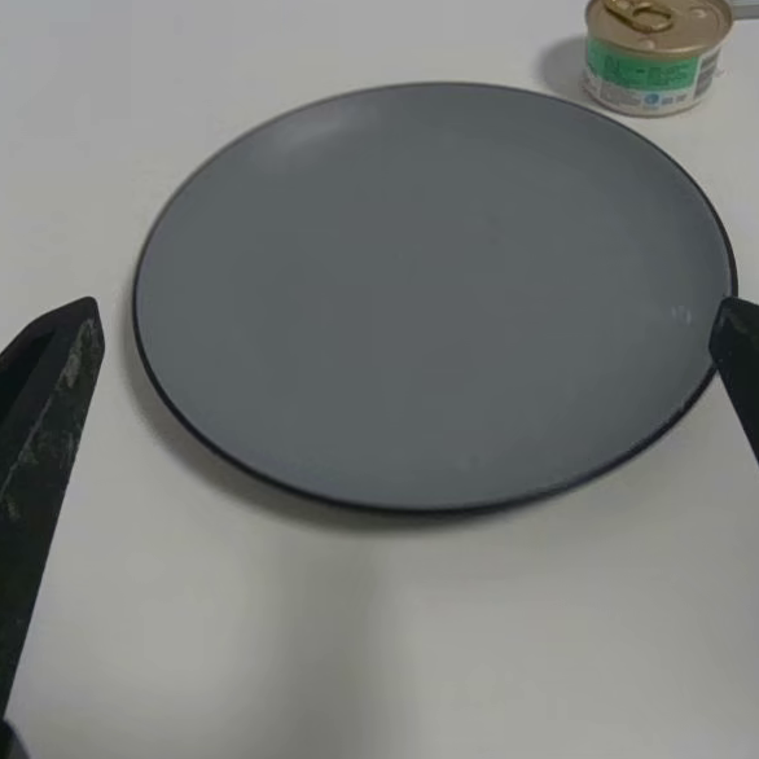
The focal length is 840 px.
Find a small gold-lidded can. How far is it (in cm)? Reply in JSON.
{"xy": [657, 47], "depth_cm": 36.8}
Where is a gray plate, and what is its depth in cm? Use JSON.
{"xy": [434, 293], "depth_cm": 32.7}
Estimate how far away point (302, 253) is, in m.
0.346
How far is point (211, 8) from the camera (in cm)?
50.7
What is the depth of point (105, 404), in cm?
32.0
